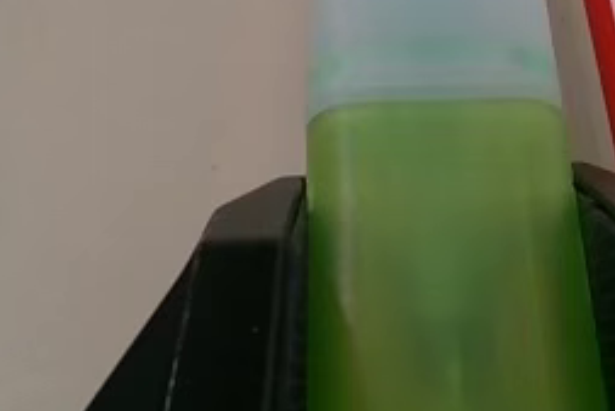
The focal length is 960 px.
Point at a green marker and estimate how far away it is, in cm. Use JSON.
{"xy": [455, 392], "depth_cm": 7.7}
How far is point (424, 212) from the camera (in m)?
0.09
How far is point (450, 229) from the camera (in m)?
0.09
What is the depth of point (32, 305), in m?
0.13
